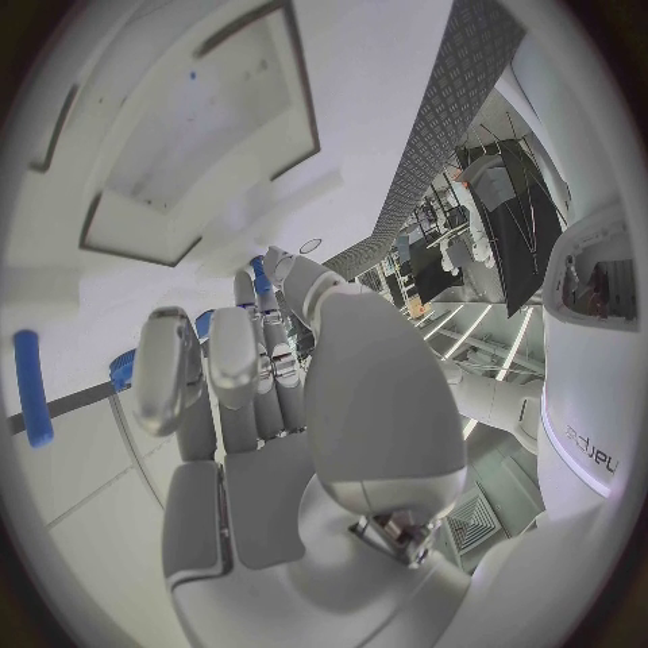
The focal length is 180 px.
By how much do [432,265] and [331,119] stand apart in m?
2.94

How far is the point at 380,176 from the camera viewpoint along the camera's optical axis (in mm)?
112

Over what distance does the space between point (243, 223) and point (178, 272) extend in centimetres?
4.8

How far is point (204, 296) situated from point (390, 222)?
0.798ft

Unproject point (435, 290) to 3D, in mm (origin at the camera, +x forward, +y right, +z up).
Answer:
(2506, 1863, 407)

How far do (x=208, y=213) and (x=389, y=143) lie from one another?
10.2 cm

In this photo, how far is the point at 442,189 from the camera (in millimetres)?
1798

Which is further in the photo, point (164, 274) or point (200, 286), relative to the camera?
point (200, 286)

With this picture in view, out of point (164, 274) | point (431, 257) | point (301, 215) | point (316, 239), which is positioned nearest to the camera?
point (164, 274)

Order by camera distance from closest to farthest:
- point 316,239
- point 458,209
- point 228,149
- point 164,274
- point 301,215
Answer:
point 228,149
point 164,274
point 301,215
point 316,239
point 458,209

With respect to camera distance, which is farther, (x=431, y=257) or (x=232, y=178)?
(x=431, y=257)

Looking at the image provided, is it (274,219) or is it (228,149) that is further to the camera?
(274,219)

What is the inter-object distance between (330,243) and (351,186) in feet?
0.26

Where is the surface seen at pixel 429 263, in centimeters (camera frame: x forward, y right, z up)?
(236.0, 168.0, 70.7)

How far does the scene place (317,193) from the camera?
0.322 ft

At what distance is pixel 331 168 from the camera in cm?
8.3

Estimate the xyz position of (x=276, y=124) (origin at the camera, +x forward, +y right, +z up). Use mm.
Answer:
(40, -12, 46)

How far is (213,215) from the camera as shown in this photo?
6.6cm

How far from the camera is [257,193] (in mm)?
73

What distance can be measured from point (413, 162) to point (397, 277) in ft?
11.39

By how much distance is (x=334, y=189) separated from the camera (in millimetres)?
103

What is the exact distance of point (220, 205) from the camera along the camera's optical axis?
0.06 meters

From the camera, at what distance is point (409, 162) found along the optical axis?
0.368 ft
